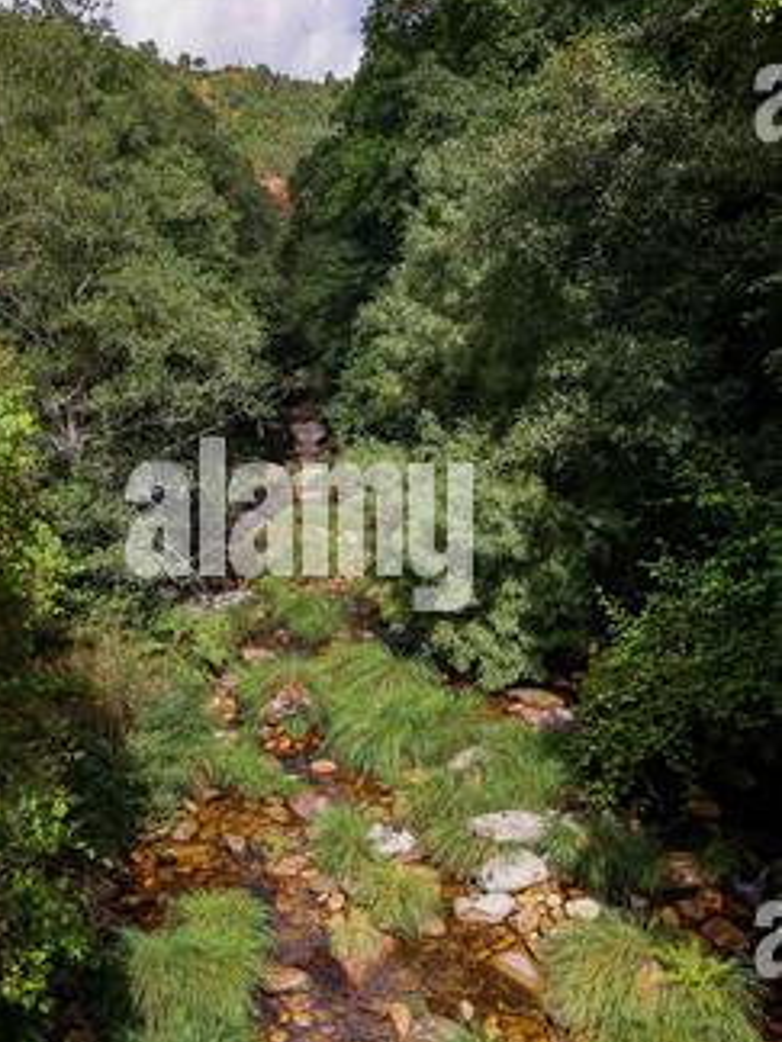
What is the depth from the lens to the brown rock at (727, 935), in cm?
693.4
